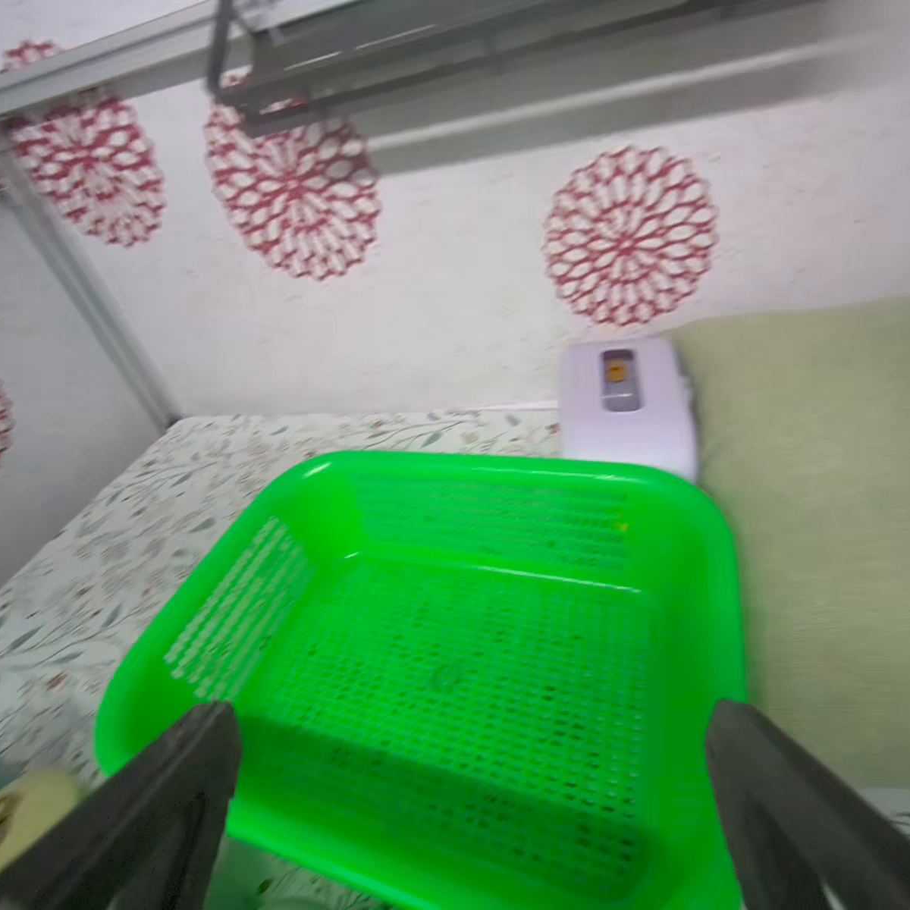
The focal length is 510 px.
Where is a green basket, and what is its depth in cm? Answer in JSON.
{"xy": [459, 627], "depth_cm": 42.5}
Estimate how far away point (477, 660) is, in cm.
39.9
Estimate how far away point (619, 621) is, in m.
0.40
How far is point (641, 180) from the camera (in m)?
0.50
